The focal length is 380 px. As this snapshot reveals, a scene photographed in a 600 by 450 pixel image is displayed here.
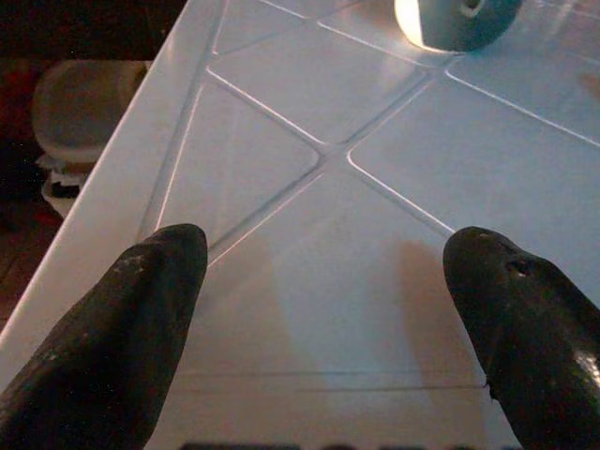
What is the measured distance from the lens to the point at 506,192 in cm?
14.5

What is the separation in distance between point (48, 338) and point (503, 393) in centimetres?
8.3

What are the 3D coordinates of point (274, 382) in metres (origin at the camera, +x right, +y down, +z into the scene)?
(-0.007, 0.038, 0.091)

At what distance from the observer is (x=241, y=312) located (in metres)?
0.104

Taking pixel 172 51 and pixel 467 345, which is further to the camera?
pixel 172 51

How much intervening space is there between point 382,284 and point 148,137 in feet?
0.354

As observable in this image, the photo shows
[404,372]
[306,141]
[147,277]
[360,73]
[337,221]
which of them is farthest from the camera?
[360,73]

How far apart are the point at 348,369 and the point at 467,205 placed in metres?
0.078

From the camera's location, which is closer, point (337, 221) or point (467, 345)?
point (467, 345)

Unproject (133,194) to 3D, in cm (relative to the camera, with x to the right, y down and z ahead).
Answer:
(-5.7, -1.0, 12.9)

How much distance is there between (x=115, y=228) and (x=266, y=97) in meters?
0.099

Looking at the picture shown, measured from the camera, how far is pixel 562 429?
0.061 meters

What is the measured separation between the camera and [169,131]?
0.157m

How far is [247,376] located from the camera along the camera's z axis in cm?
9.1

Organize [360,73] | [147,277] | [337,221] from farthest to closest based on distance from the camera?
1. [360,73]
2. [337,221]
3. [147,277]

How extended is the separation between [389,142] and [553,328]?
0.374ft

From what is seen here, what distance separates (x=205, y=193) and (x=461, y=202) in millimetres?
92

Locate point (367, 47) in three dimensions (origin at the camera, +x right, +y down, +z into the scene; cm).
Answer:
(3.8, -10.6, 22.8)

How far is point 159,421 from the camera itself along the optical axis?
83 mm

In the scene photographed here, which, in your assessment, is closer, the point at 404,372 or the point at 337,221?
the point at 404,372

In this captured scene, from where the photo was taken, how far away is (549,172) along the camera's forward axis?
0.156m

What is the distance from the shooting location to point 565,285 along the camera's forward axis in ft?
0.221

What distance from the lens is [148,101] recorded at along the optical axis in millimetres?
172
